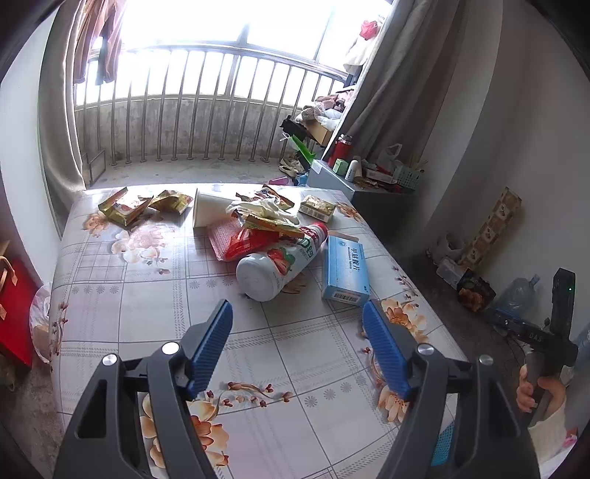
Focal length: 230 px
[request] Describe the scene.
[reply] A table with a floral, grid-patterned cover holds wrappers, a blue box and a white cylindrical container with a colorful label. Behind it, a bright window with metal railings is framed by grey curtains. Black and blue gripper fingers reach in from the bottom, and a hand holds a black device at the right.
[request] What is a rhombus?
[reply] A rhombus is a four-sided flat shape whose sides are all equal in length.
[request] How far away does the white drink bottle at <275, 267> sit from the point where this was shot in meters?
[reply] It's roughly 0.277 m from the lens.
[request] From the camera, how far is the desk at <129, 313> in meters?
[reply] Its depth is about 0.224 m.
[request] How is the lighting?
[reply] Bright daylight comes from the window at the back, leaving the room's sides darker.
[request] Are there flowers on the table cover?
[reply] Yes, printed flowers.
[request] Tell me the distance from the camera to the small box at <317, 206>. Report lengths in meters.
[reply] 0.509 m.
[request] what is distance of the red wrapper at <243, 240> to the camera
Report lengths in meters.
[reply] It's 0.299 m away.
